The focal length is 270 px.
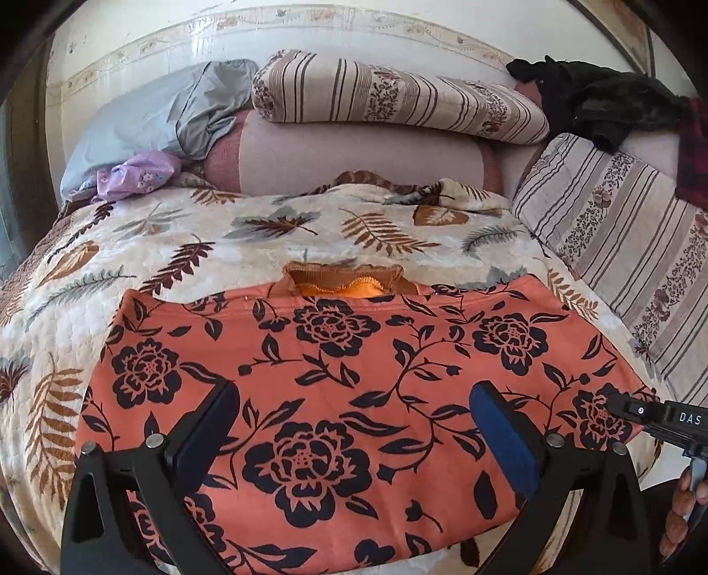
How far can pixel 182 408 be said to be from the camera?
158 mm

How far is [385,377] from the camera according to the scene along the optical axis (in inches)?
8.14

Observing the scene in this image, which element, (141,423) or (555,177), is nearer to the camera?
(141,423)

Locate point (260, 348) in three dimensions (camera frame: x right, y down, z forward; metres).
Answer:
(-0.077, 0.037, 0.216)

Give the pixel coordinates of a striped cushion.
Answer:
(620, 230)

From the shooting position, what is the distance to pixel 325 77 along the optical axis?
0.387m

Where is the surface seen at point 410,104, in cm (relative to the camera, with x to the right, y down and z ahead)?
(12.2, -42.3, 45.2)

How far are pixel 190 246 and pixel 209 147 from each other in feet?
1.122

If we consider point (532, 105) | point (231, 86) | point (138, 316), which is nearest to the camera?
point (138, 316)

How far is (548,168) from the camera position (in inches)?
20.10

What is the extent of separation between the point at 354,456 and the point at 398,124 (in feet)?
2.194

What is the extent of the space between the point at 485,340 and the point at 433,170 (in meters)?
0.510

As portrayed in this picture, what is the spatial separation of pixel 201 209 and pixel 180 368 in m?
0.404

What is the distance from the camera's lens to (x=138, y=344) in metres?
0.193

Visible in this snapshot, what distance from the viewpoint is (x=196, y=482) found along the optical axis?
6.1cm

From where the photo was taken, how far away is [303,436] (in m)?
0.159

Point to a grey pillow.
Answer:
(151, 120)

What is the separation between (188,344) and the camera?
8.23 inches

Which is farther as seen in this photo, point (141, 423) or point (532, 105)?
point (532, 105)

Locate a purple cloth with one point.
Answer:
[133, 177]
